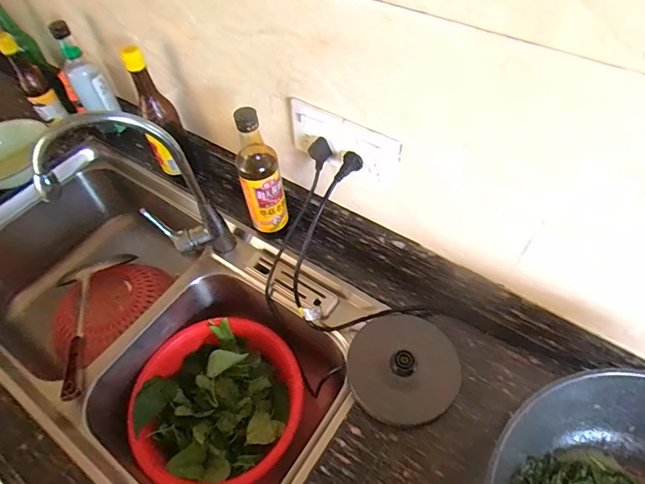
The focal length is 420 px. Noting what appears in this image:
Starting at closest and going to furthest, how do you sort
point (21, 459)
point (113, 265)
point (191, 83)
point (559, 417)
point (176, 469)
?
point (559, 417) < point (21, 459) < point (176, 469) < point (191, 83) < point (113, 265)

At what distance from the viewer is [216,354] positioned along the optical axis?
0.750m

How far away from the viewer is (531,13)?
0.344m

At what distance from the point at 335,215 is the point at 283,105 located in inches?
8.12

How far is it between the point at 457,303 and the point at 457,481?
0.815ft

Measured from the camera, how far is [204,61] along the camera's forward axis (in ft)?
2.250

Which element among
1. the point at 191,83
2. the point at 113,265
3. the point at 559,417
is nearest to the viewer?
the point at 559,417

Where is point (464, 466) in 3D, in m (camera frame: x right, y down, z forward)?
(0.181, 0.286, 0.528)

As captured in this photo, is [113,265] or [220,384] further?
[113,265]

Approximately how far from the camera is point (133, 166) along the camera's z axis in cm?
96.9

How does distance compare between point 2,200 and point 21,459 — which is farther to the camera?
point 2,200

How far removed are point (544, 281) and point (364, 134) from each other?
1.012 ft

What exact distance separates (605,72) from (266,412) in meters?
0.675

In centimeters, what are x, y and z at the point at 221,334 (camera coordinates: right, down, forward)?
(-18.9, 17.2, 78.0)

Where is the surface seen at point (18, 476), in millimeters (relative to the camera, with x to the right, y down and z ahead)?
(-401, 309, 552)

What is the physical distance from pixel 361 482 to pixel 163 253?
80.6 cm

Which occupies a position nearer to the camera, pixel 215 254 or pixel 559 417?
pixel 559 417

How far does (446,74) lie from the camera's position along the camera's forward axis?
1.395ft

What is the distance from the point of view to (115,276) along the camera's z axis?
0.863m

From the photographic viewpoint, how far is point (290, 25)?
0.509 meters

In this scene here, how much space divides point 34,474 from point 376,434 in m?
0.456

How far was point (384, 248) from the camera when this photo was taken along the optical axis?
2.275 ft

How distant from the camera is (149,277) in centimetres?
90.3
